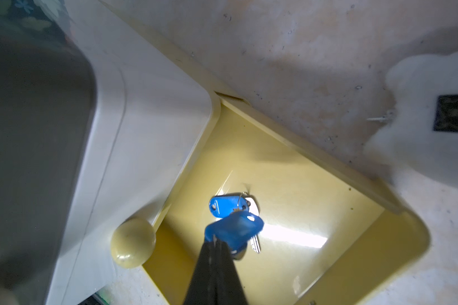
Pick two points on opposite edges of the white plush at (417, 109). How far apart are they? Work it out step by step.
Actual span ≈ 6.3 cm
Edge pixels: (417, 55), (417, 170)
Span in the image = 170 − 55 = 115 px
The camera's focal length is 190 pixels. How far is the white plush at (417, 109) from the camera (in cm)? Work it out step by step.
Depth = focal length × actual span ÷ span in the image = 190 × 6.3 ÷ 115 = 10.4 cm
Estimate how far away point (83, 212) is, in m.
0.093
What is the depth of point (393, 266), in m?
0.095
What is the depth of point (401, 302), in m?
0.137
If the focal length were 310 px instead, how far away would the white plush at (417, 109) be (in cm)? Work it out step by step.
Depth = focal length × actual span ÷ span in the image = 310 × 6.3 ÷ 115 = 17.0 cm
